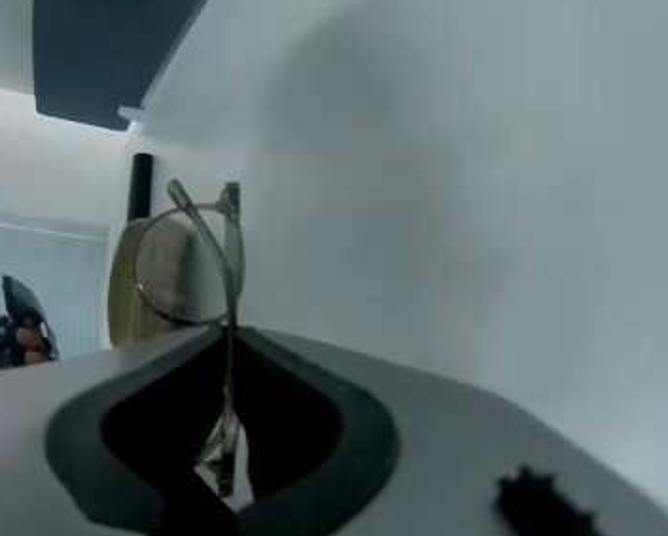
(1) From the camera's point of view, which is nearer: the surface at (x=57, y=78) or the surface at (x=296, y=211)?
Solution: The surface at (x=296, y=211), it seems.
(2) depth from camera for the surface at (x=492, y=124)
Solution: It's about 4.2 in away.
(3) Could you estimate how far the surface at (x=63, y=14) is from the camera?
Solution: I'd say 6.7 in.
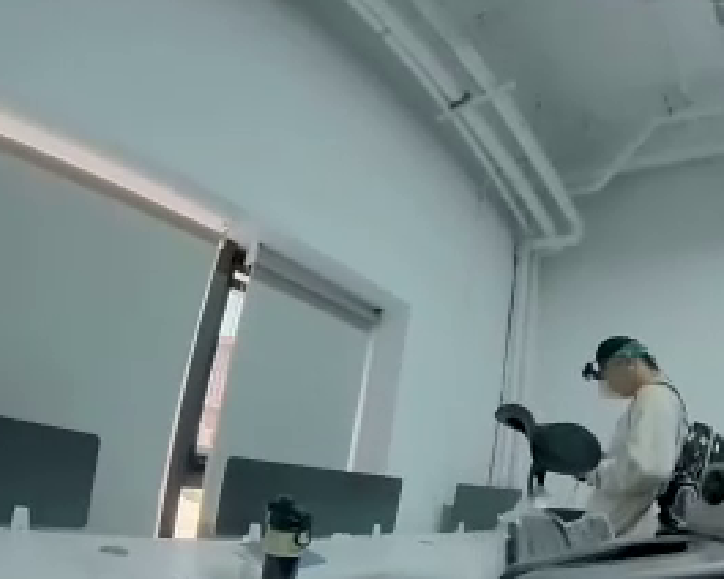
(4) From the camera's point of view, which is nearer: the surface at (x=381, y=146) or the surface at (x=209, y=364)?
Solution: The surface at (x=209, y=364), it seems.
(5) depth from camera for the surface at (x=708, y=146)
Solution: It's about 99.6 in away.
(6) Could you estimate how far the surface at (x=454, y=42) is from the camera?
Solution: I'd say 72.7 in.
